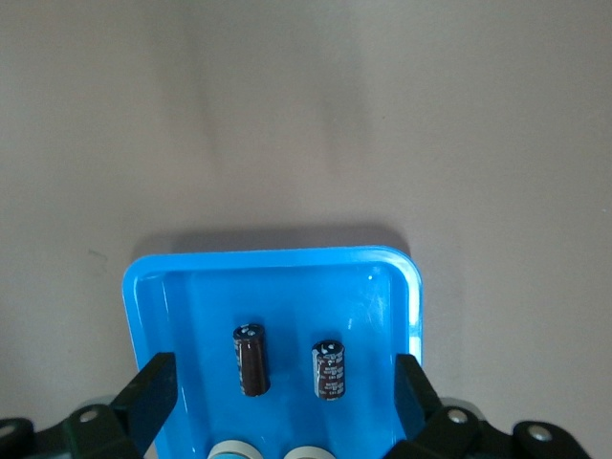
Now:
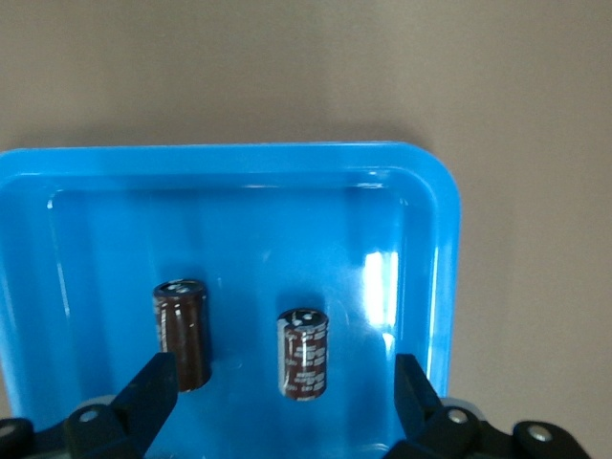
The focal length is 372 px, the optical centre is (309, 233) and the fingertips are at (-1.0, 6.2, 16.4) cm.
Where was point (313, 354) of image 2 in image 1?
[335, 371]
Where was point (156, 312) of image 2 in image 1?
[236, 348]
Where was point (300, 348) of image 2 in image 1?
[327, 368]
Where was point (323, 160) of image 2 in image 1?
[336, 259]
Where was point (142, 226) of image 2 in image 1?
[223, 293]
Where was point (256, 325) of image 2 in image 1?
[298, 353]
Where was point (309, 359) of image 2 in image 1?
[333, 374]
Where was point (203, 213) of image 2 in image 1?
[261, 285]
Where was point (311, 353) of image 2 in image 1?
[334, 371]
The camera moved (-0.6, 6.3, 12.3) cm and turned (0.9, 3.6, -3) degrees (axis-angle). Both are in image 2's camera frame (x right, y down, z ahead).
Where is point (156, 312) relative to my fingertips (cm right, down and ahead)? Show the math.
In image 1: (236, 348)
Lens distortion: small
With the camera's turn undone = (236, 348) rotated by (-0.9, -3.6, 3) degrees = (205, 352)
Parallax in x = 205 - 156 = 49 px
Pixels from centre = 205 - 309 = -104 px
Depth = (focal length * move right - pixels from centre * move ahead) / parallax = (372 * (-0.6) - (-104) * 12.3) / 49 = (-223.2 - (-1279.2)) / 49 = 1056 / 49 = 21.6 cm
Right of the camera = (x - centre x) * depth / focal length = (156 - 309) * 21.6 / 372 = -8.9 cm
Down from the camera = (y - centre y) * depth / focal length = (312 - 233) * 21.6 / 372 = 4.6 cm
Offset = (right, down, depth) - fingertips = (-8.9, 4.6, 21.6) - (-1.0, 6.2, 16.4) = (-7.9, -1.6, 5.2) cm
Between the fingers? no
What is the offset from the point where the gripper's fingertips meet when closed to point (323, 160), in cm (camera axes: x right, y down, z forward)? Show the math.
In image 1: (336, 259)
Lens distortion: small
With the camera's turn undone = (336, 259) rotated by (-0.9, -3.6, 3) degrees = (311, 266)
Parallax in y = 266 - 160 = 106 px
Pixels from centre = 266 - 233 = 33 px
Depth = (focal length * move down - pixels from centre * move ahead) / parallax = (372 * 6.3 - 33 * 12.3) / 106 = (2343.6 - 405.9) / 106 = 1937.7 / 106 = 18.3 cm
Right of the camera = (x - centre x) * depth / focal length = (323 - 309) * 18.3 / 372 = 0.7 cm
Down from the camera = (y - centre y) * depth / focal length = (160 - 233) * 18.3 / 372 = -3.6 cm
Offset = (right, down, depth) - fingertips = (0.7, -3.6, 18.3) - (-1.0, 6.2, 16.4) = (1.7, -9.8, 1.9) cm
Between the fingers? no
